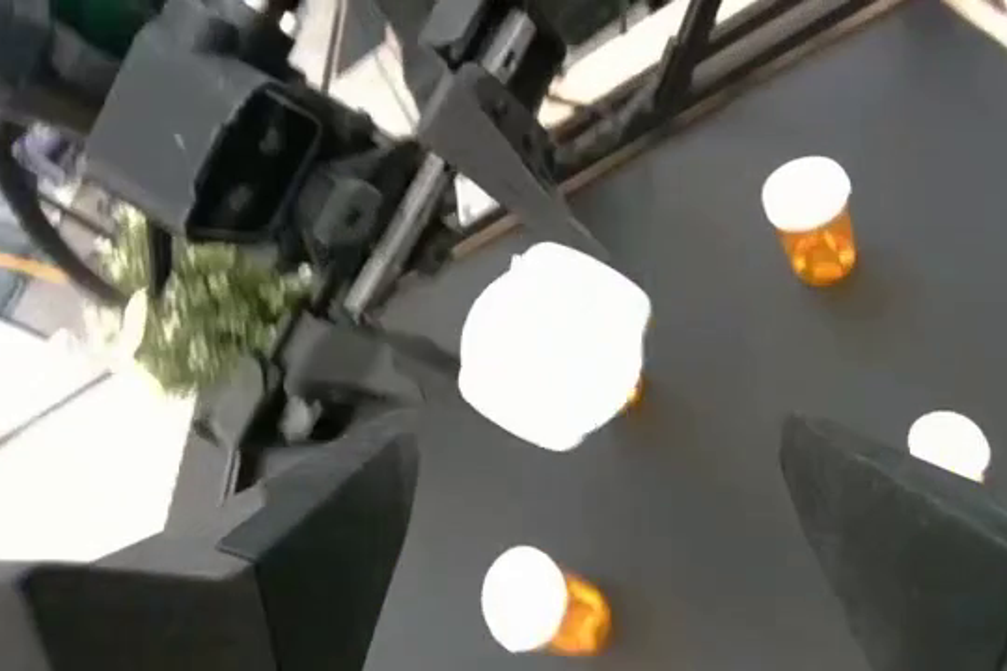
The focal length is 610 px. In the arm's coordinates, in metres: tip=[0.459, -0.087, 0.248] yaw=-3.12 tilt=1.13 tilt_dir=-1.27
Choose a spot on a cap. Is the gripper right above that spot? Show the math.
Cap: at (526, 597)
Spot straight below the gripper: below the image
Gap right in the image ≈ -0.122 m
Gap up in the image ≈ 0.041 m
Image right, in the arm's axes = (cos(yaw), sin(yaw)) = (cos(-3.12), sin(-3.12)) = (-1.000, -0.022)
Image up, in the arm's axes = (-sin(yaw), cos(yaw)) = (0.022, -1.000)
Move = gap right × image right + gap up × image up = -0.122 × (-1.000, -0.022) + 0.041 × (0.022, -1.000) = (0.123, -0.038) m
Target = tip + move = (0.459, -0.087) + (0.123, -0.038) = (0.582, -0.125) m
Distance to move = √(0.123² + (-0.038)²) = 0.129 m
Lined up (within 0.02 m)? 0.129 ≥ 0.02, so no
